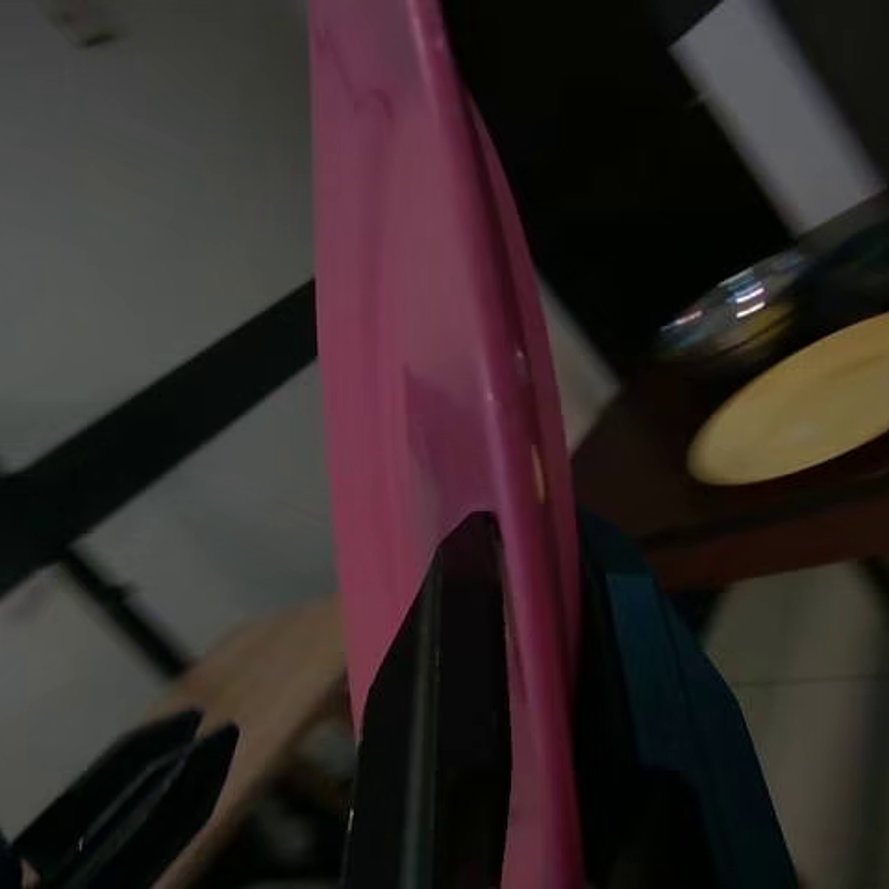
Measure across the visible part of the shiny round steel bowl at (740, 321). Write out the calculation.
Actual span ~ 13.2 cm
Endpoints: (686, 363), (801, 276)
Span in pixels = sqrt((801 - 686)**2 + (363 - 276)**2) = 144 px
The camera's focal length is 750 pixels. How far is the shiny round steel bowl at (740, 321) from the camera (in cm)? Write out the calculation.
Depth = focal length * actual span / span in pixels = 750 * 13.2 / 144 = 68.8 cm
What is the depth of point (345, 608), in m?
0.216
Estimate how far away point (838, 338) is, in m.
0.591
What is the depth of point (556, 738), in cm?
6.9
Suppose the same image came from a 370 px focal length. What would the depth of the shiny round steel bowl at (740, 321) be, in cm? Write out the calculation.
Depth = focal length * actual span / span in pixels = 370 * 13.2 / 144 = 33.9 cm
